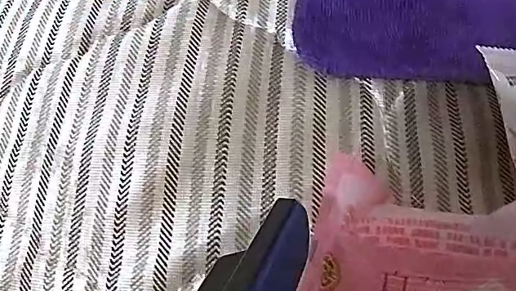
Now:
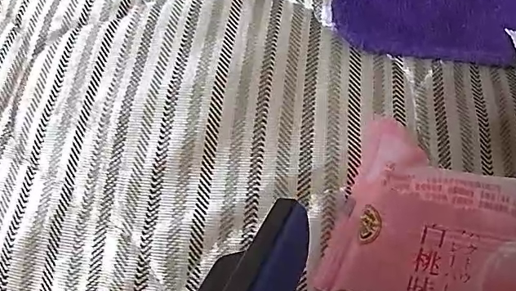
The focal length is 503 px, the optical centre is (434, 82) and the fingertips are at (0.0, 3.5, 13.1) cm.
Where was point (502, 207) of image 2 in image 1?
[472, 248]
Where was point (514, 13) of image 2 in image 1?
[487, 27]
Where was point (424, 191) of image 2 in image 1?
[385, 234]
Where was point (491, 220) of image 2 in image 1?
[460, 262]
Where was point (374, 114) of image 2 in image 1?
[339, 146]
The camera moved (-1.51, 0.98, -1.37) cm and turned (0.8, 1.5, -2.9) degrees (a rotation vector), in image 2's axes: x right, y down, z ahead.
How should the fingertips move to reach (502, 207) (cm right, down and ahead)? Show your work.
In image 1: (472, 248)
Lens distortion: small
Without the rotation = (472, 248) rotated by (-0.8, -1.5, 2.9) degrees = (450, 257)
Disparity in x = 450 - 502 = -52 px
Pixels from centre = 450 - 434 = 16 px
Depth = (focal length * move right - pixels from centre * move ahead) / disparity = (503 * (-1.51) - 16 * (-1.37)) / (-52) = (-759.53 - (-21.92)) / (-52) = -737.61 / (-52) = 14.2 cm
Right of the camera = (x - centre x) * depth / focal length = (502 - 434) * 14.2 / 503 = 1.9 cm
Down from the camera = (y - centre y) * depth / focal length = (207 - 82) * 14.2 / 503 = 3.5 cm
From the fingertips = (right, down, depth) - fingertips = (1.9, 3.5, 14.2) - (0.0, 3.5, 13.1) = (1.9, 0.0, 1.1) cm
If I closed now, would that point be between the fingertips? maybe
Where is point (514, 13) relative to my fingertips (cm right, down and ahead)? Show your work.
In image 1: (487, 27)
Lens distortion: small
Without the rotation = (487, 27) rotated by (-0.8, -1.5, 2.9) degrees = (476, 37)
Disparity in x = 476 - 514 = -38 px
Pixels from centre = 476 - 434 = 42 px
Depth = (focal length * move right - pixels from centre * move ahead) / disparity = (503 * (-1.51) - 42 * (-1.37)) / (-38) = (-759.53 - (-57.54)) / (-38) = -701.99 / (-38) = 18.5 cm
Right of the camera = (x - centre x) * depth / focal length = (514 - 434) * 18.5 / 503 = 2.9 cm
Down from the camera = (y - centre y) * depth / focal length = (13 - 82) * 18.5 / 503 = -2.5 cm
From the fingertips = (right, down, depth) - fingertips = (2.9, -2.5, 18.5) - (0.0, 3.5, 13.1) = (2.9, -6.0, 5.4) cm
If I closed now, would that point be between the fingertips? no
